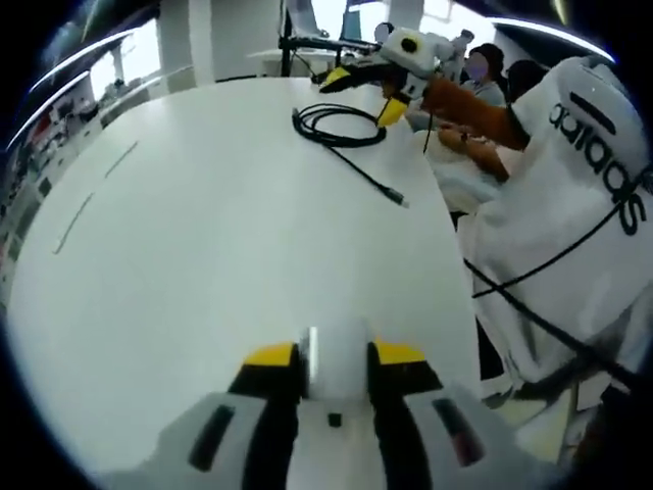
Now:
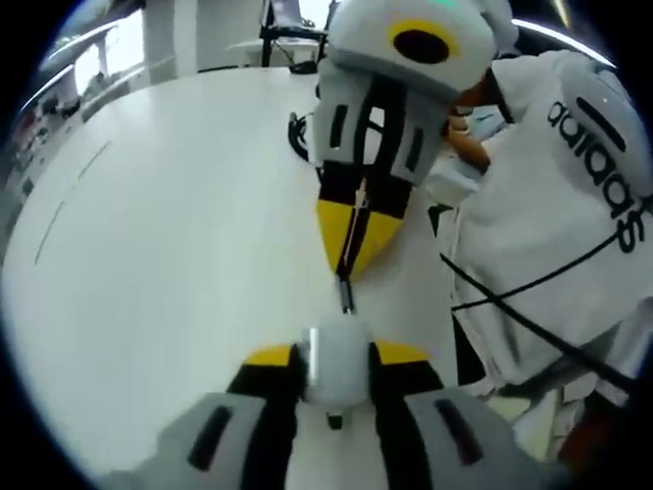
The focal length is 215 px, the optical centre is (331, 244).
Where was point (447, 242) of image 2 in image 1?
[466, 245]
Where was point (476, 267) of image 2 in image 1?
[492, 267]
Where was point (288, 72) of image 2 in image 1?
[309, 83]
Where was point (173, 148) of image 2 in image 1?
[201, 150]
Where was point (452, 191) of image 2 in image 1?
[469, 196]
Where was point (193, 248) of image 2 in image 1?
[226, 238]
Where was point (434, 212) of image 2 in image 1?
[451, 216]
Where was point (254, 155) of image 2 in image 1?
[283, 157]
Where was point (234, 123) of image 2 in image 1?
[260, 128]
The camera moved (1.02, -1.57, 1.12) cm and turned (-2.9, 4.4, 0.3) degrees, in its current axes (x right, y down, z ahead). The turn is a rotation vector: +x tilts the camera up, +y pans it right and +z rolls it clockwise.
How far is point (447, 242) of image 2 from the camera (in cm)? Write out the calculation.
Same point in image 1: (466, 245)
Lens distortion: too large to triangulate
Estimated depth ≈ 34.4 cm
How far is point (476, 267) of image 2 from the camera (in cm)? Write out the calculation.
Same point in image 1: (492, 267)
Lens distortion: too large to triangulate
Estimated depth ≈ 26.3 cm
